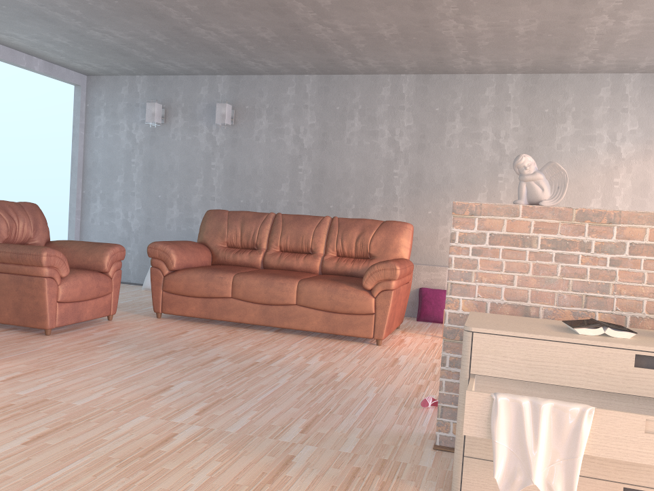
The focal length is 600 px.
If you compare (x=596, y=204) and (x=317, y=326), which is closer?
(x=317, y=326)

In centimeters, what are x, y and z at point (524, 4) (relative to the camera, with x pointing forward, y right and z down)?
(405, 133, -162)

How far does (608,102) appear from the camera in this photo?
18.6ft

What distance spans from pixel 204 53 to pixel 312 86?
121cm

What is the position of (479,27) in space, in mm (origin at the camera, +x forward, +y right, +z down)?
(4587, 1167, -1662)

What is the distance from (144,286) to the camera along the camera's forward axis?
6757 mm

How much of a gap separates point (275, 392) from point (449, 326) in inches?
45.3

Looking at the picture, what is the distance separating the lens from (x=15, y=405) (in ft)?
9.09

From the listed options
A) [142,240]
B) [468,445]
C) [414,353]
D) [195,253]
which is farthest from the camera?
[142,240]

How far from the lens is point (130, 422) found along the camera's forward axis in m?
2.65

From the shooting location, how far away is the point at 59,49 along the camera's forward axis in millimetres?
6124

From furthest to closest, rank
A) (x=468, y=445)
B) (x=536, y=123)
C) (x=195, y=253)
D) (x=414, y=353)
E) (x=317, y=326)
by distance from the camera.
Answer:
(x=536, y=123)
(x=195, y=253)
(x=317, y=326)
(x=414, y=353)
(x=468, y=445)

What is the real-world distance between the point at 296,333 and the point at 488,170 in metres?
2.60

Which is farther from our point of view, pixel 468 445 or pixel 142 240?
pixel 142 240

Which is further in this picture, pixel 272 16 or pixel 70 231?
pixel 70 231

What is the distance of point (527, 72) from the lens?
228 inches

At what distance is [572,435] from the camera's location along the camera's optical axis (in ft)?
5.79

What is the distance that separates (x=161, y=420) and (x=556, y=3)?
11.6 ft

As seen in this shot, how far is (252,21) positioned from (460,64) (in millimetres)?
2063

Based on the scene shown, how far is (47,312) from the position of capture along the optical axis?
4.17m

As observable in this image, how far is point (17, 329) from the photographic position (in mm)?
4380

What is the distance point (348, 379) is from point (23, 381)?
1.77m

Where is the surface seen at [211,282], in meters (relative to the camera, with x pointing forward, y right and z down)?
(4.94, -0.95, 0.30)
